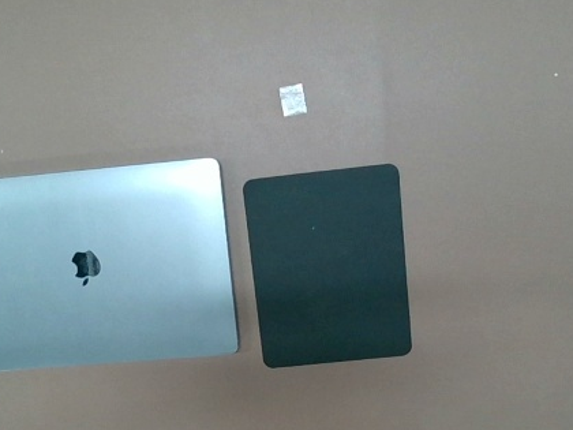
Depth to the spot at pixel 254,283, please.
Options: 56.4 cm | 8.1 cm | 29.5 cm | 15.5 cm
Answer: 56.4 cm
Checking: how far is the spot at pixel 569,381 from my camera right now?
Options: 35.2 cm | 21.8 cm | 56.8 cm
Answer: 56.8 cm
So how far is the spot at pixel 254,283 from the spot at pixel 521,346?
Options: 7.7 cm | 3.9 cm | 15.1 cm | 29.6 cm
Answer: 29.6 cm
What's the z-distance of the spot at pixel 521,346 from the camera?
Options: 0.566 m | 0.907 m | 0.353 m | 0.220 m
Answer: 0.566 m
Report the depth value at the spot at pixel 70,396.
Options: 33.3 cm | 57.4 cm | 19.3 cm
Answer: 57.4 cm
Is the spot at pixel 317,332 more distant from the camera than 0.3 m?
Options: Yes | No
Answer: Yes
